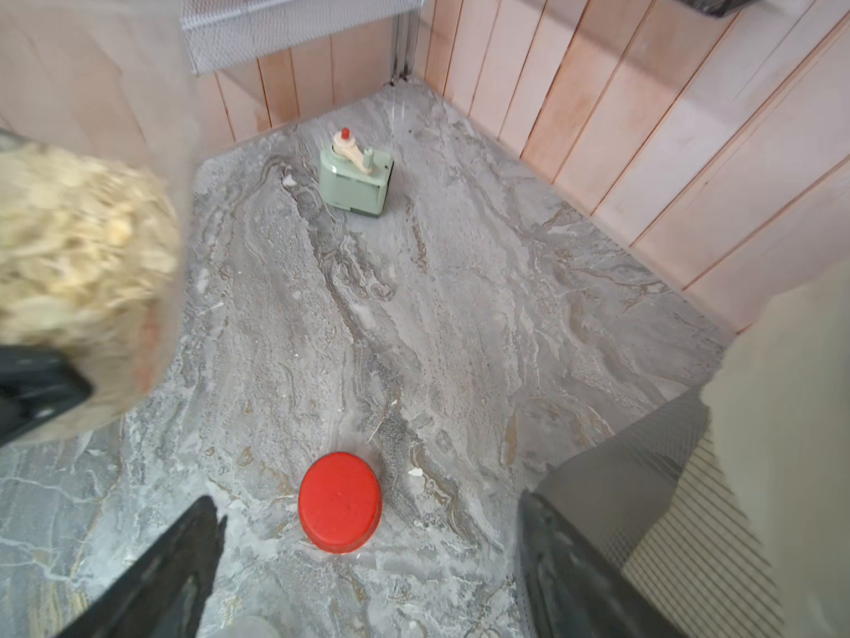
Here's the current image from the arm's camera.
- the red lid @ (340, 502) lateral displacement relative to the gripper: 2.8 centimeters left
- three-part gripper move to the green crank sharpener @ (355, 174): 2.4 centimeters left / 2.1 centimeters up / 39.2 centimeters forward
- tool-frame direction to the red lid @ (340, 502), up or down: down
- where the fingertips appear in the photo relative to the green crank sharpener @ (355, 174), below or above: below
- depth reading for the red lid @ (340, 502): 29.7 centimeters
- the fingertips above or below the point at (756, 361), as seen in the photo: below
